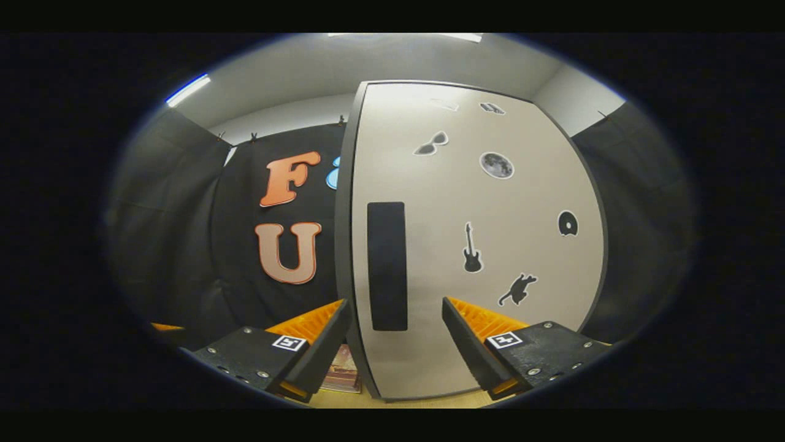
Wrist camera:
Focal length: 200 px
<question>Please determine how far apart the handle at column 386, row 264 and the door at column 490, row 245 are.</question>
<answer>4 inches</answer>
